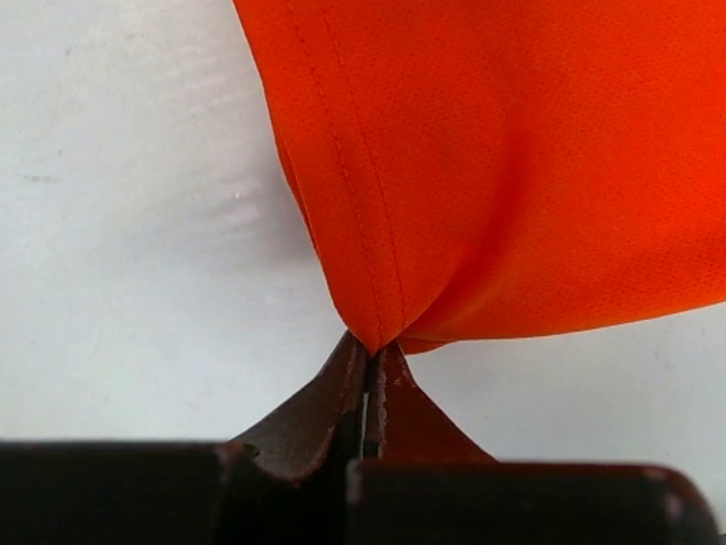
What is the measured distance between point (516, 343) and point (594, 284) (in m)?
0.04

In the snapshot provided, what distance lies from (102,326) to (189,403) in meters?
0.04

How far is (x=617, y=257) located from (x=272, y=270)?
10.7 centimetres

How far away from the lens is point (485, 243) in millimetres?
170

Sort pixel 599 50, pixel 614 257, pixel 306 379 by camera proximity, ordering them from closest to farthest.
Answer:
pixel 599 50 < pixel 614 257 < pixel 306 379

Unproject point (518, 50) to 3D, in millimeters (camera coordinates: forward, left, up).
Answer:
(153, -41, 59)

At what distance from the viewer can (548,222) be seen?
0.553 feet

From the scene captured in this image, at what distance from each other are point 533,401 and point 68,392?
16.6 centimetres

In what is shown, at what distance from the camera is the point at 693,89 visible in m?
0.16

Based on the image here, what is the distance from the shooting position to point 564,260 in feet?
0.56

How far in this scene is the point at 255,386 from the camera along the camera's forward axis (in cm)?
20.9

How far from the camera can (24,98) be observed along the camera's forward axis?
16.1 cm

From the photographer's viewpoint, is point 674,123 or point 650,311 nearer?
point 674,123

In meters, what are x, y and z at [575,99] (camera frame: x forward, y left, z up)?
(0.158, -0.058, 0.047)

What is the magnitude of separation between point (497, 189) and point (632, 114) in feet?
0.14

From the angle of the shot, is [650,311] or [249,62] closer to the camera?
[249,62]

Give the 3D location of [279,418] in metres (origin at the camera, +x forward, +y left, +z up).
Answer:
(0.091, 0.013, -0.022)

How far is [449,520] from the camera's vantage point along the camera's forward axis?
0.03m

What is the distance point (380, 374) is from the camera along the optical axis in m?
0.11

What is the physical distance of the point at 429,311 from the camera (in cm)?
17.1

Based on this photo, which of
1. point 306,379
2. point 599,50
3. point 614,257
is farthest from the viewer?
point 306,379
